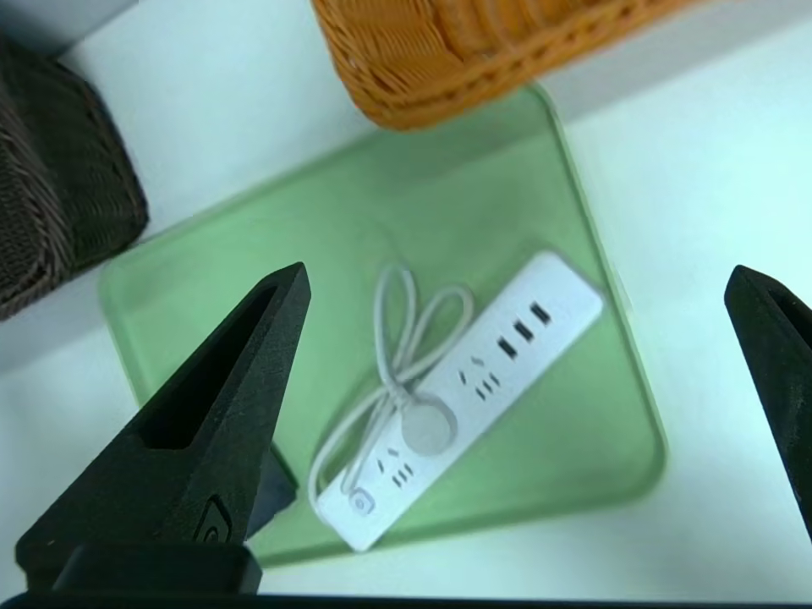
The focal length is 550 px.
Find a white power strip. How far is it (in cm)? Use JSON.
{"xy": [544, 309], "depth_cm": 30.7}
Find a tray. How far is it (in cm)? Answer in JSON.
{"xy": [447, 200], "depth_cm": 34.9}
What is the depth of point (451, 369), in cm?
32.7
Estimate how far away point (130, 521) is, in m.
0.06
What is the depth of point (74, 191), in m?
0.35
